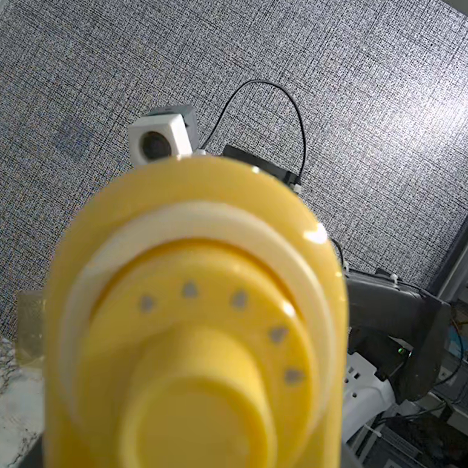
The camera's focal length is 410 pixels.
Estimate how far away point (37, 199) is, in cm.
77.9
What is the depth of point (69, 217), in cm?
77.8
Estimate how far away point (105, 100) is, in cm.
77.4
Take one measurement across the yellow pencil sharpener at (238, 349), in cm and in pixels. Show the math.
Real size ≈ 4.8 cm
Endpoints: (45, 348), (344, 350)
Size in the image = sqrt((344 - 45)^2 + (350 - 348)^2) = 299 px
